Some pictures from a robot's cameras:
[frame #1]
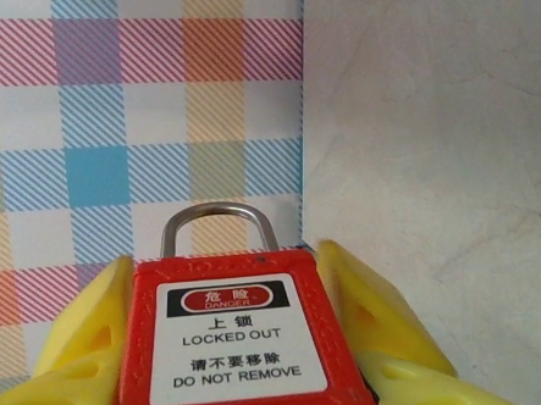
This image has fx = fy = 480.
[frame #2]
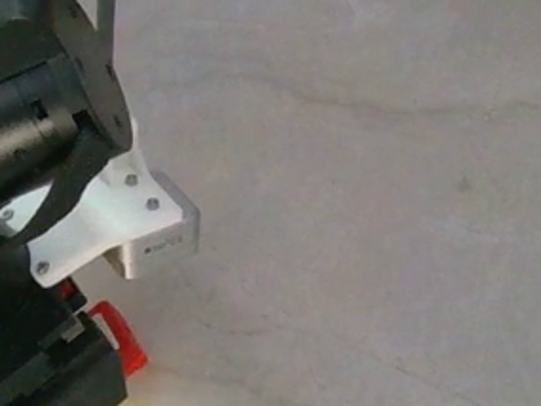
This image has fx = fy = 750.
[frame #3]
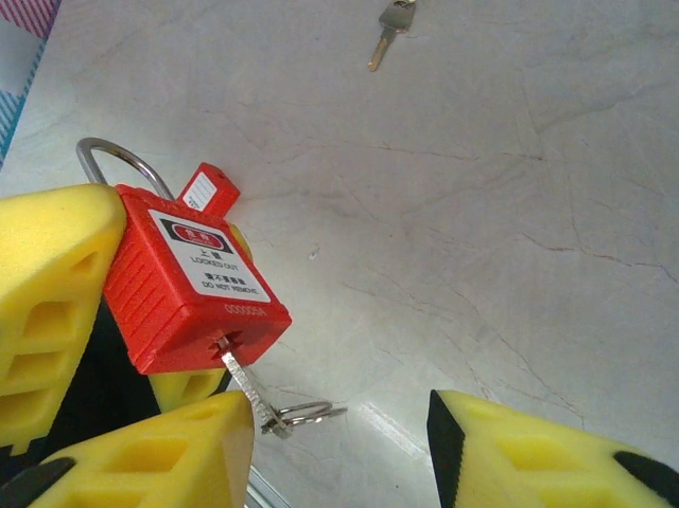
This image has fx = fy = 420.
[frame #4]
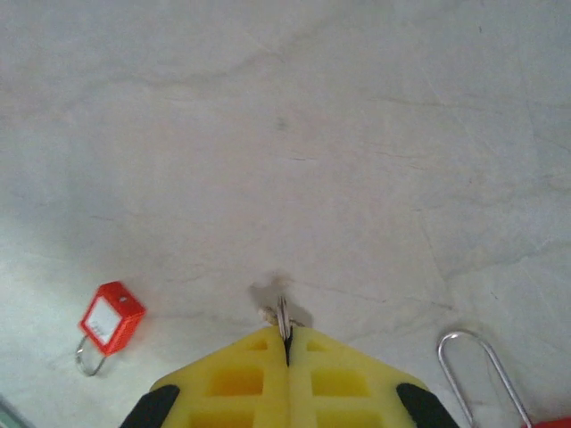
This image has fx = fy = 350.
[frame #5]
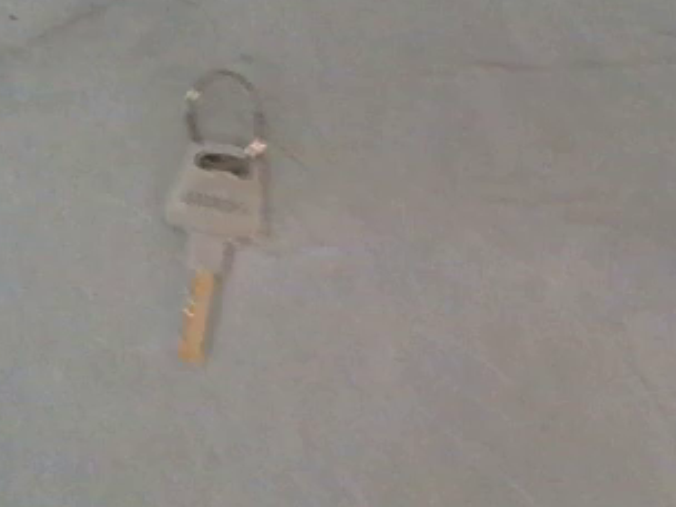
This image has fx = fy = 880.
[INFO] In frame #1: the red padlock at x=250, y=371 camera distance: 8 centimeters.
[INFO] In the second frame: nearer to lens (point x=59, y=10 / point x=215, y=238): Point x=59, y=10.
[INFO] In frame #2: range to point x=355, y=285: 38 centimeters.
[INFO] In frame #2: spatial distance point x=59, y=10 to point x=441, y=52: 28 centimeters.
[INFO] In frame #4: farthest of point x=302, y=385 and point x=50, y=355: Point x=50, y=355.
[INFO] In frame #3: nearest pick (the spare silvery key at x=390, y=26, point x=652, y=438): Point x=652, y=438.
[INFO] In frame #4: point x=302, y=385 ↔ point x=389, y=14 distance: 22 centimeters.
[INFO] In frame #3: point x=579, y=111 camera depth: 23 centimeters.
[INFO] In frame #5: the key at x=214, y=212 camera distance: 22 centimeters.
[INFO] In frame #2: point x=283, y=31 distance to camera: 50 centimeters.
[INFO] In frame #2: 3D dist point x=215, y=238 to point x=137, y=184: 10 centimeters.
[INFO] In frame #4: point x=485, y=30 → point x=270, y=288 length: 20 centimeters.
